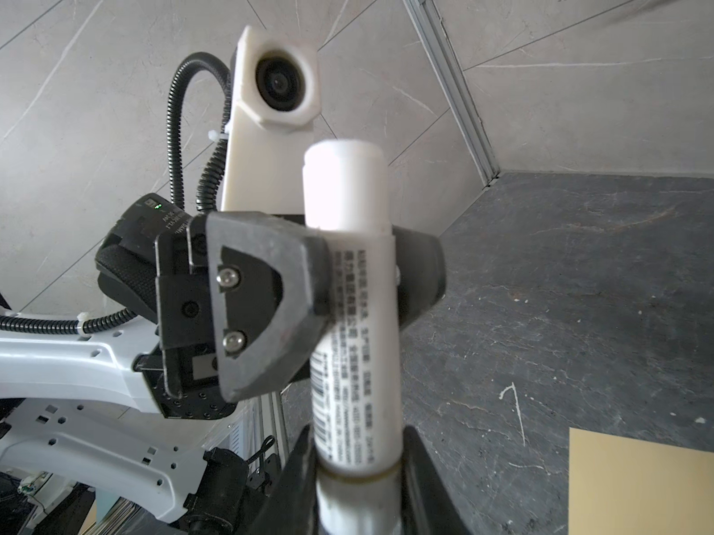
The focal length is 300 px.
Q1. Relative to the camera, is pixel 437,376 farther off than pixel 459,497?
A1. yes

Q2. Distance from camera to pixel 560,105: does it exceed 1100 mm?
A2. no

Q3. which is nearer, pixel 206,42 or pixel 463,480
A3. The closer one is pixel 463,480.

